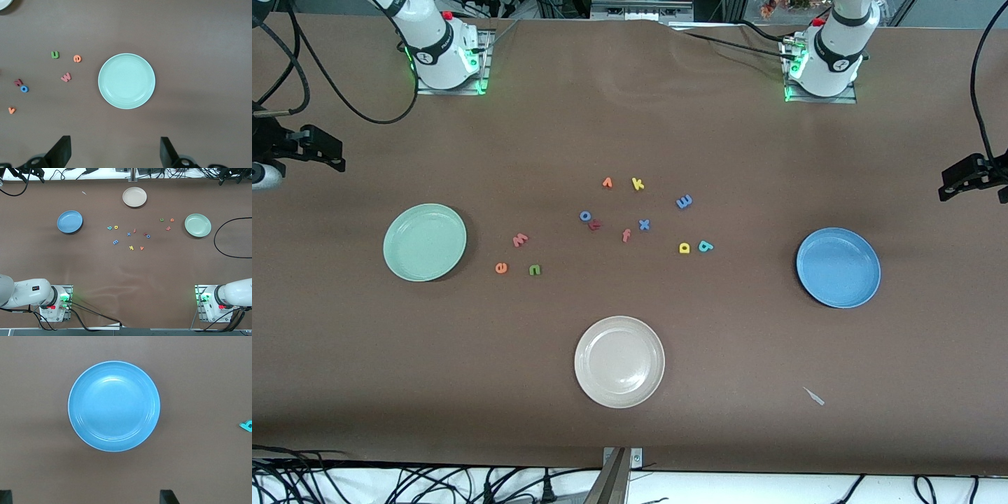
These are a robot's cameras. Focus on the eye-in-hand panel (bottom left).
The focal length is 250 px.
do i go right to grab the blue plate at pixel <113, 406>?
Yes.
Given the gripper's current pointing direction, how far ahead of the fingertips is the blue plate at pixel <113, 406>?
Something like 39.1 centimeters.
